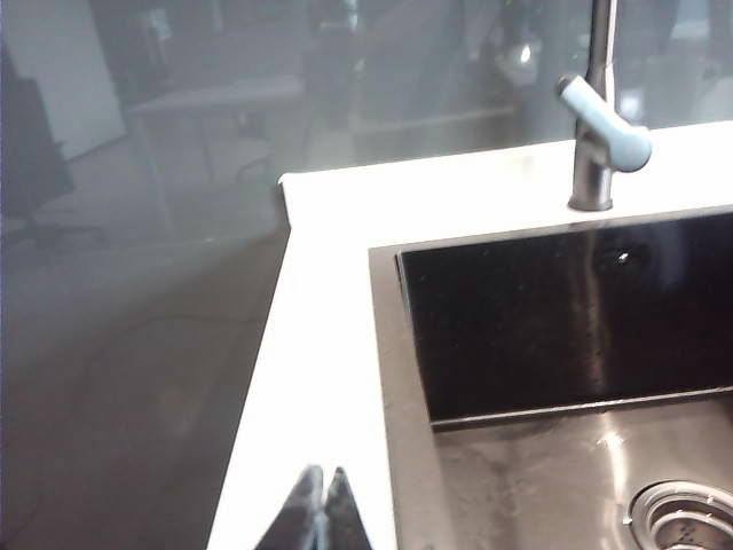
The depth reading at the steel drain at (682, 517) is 44.7 cm.
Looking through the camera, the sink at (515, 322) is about 52.5 cm away.
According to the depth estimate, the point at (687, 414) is 54.5 cm from the camera.
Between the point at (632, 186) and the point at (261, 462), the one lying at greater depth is the point at (632, 186).
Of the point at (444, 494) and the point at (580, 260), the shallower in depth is the point at (444, 494).
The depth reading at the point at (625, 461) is 50.0 cm.
